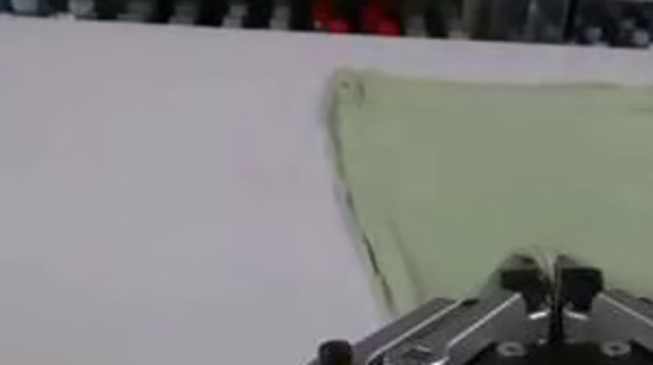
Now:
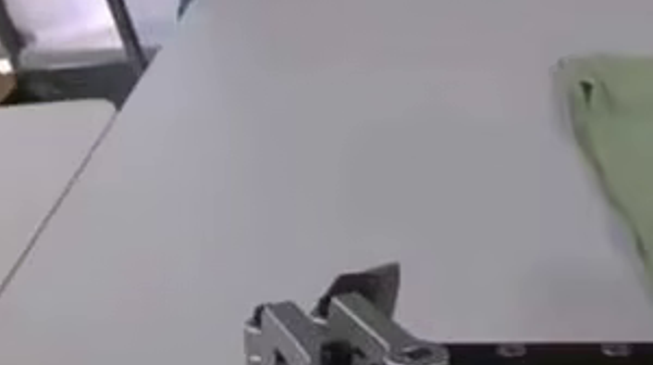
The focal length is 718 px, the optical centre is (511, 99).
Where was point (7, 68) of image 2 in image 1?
out of view
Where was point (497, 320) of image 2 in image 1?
out of view
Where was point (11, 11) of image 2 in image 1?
out of view
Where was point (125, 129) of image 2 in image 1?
out of view
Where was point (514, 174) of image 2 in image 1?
[147, 343]
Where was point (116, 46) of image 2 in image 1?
out of view
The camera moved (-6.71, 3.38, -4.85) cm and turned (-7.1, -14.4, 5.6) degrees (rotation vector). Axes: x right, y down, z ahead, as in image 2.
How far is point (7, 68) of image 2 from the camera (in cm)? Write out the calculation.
Same point in image 1: out of view, so can't triangulate
Depth by eye ~ 193.4 cm
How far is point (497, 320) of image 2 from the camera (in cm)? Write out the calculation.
Same point in image 1: out of view, so can't triangulate
Depth by eye ~ 31.1 cm
